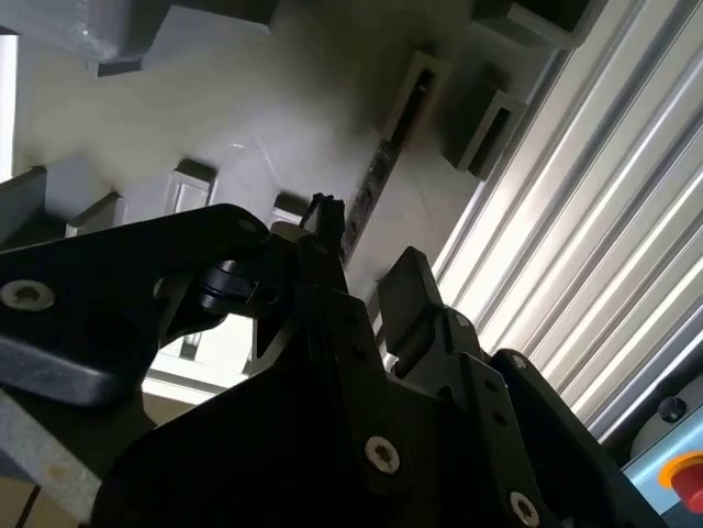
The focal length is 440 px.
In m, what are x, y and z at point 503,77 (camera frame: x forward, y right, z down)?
(0.185, 0.066, -0.079)

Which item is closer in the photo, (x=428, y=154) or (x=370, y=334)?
(x=370, y=334)

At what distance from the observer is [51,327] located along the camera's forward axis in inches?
2.43

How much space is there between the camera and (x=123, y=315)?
0.069 meters

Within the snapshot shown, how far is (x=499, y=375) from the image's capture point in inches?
3.78

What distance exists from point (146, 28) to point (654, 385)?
13.64 inches

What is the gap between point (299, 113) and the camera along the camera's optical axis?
0.189m

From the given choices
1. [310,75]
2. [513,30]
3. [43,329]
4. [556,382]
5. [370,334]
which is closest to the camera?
[43,329]

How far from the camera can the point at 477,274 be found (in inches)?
9.47

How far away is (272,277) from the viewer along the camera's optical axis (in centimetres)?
10.8

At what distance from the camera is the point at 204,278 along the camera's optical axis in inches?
3.84

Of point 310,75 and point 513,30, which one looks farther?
point 310,75

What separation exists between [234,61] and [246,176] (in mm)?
49

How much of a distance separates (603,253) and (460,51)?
0.138m

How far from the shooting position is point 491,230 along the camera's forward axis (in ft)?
0.748

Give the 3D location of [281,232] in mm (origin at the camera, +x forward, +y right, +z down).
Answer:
(123, -19, -9)

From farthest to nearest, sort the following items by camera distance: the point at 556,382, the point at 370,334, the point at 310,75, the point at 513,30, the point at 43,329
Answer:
the point at 556,382 → the point at 310,75 → the point at 513,30 → the point at 370,334 → the point at 43,329

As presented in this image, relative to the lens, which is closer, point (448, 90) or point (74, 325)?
point (74, 325)

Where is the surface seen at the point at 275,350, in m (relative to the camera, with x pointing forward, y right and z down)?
(0.100, -0.017, 0.020)

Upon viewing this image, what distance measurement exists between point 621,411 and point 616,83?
0.740 feet

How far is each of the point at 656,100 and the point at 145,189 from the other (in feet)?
0.789

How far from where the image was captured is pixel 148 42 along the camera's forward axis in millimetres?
71

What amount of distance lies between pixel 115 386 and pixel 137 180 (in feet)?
0.530
